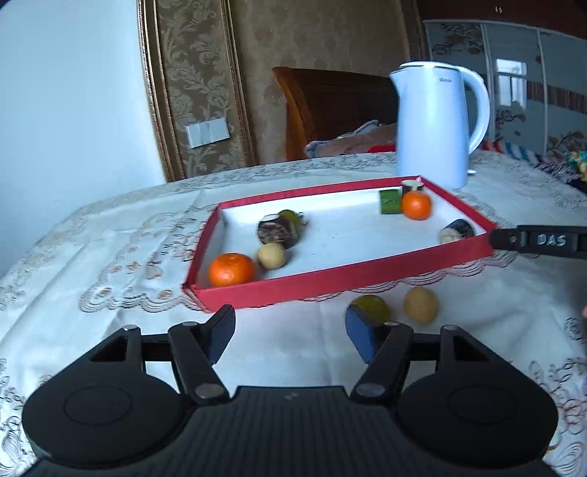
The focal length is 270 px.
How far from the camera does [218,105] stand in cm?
99.4

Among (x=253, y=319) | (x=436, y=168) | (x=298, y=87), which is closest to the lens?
(x=253, y=319)

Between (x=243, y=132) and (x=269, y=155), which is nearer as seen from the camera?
(x=243, y=132)

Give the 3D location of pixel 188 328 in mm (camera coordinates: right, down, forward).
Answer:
(-38, 31, 94)

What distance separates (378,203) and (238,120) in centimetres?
90.3

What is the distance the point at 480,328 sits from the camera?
0.576ft

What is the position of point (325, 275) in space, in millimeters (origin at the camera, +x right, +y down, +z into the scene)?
(30, 26, 230)

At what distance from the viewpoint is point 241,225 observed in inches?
15.44

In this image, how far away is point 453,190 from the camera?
42.9 centimetres

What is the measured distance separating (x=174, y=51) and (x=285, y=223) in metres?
0.945

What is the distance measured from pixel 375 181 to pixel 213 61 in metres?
0.934

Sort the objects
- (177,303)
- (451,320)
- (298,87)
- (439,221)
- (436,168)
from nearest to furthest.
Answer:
(451,320), (177,303), (439,221), (436,168), (298,87)

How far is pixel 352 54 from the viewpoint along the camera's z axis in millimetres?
1558

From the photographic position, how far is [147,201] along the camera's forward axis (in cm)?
59.5

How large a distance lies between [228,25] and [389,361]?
129.6 centimetres

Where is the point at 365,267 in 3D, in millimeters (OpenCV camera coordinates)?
(65, 20, 231)

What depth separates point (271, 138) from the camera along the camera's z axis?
1.292m

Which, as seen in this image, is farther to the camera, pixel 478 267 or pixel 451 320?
pixel 478 267

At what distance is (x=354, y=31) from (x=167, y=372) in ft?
7.224

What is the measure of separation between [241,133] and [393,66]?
72.57 inches

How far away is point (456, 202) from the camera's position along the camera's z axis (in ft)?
1.040

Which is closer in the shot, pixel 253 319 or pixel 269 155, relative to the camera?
pixel 253 319

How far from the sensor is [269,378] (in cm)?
17.6
